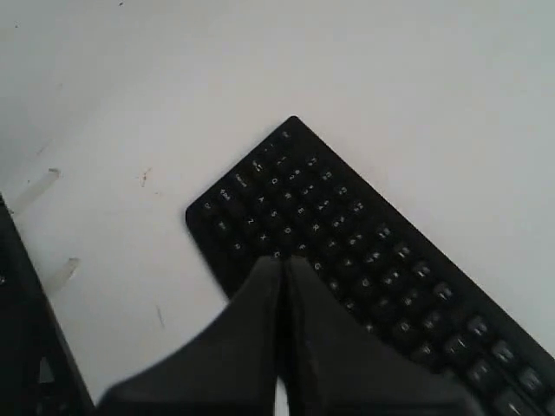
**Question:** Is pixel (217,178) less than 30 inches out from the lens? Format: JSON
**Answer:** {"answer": true}

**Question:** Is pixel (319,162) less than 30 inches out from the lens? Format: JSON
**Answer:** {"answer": true}

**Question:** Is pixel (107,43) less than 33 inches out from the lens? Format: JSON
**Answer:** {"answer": true}

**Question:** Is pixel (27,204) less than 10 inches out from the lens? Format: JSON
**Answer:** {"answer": false}

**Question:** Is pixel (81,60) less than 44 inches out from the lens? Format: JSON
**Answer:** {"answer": true}

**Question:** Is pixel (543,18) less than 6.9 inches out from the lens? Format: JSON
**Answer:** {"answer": false}

